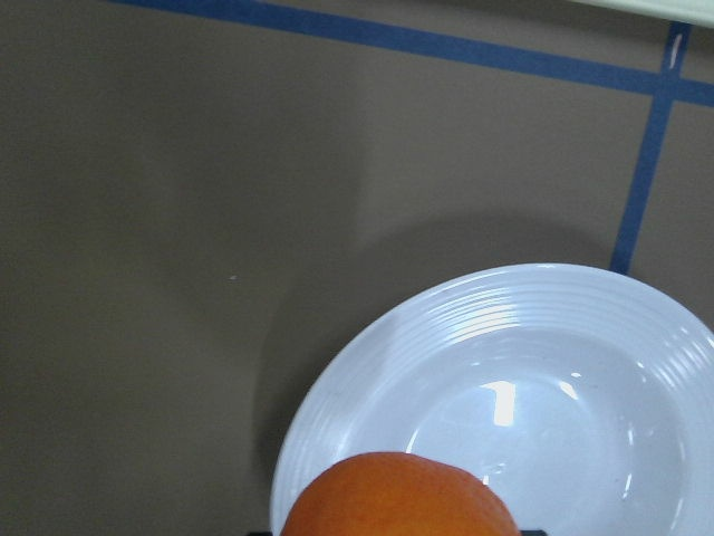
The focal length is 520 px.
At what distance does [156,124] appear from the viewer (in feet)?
0.745

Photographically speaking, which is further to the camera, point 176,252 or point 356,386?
point 176,252

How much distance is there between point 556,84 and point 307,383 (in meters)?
0.180

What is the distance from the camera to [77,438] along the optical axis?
251 mm

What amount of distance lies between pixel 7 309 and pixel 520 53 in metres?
0.260

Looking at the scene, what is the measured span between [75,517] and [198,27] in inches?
9.49

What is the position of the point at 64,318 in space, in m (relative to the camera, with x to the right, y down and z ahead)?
(-0.136, 0.022, 0.241)

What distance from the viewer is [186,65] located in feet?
0.732

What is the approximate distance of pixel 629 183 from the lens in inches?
9.58

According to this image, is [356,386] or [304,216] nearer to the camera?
[356,386]

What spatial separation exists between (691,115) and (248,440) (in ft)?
0.852

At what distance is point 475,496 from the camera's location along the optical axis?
0.472 feet

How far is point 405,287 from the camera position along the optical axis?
0.246 m

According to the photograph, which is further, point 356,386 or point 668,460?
point 668,460

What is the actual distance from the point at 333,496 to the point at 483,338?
0.106m

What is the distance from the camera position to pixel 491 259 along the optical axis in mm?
246

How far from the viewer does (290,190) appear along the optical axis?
0.772 ft

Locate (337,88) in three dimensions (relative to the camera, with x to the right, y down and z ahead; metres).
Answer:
(-0.009, -0.080, 0.228)

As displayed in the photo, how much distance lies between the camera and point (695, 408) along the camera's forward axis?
0.233 m

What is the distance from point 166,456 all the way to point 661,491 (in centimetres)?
24.0

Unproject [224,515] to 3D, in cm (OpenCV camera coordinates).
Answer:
(-6.7, 12.3, 26.0)
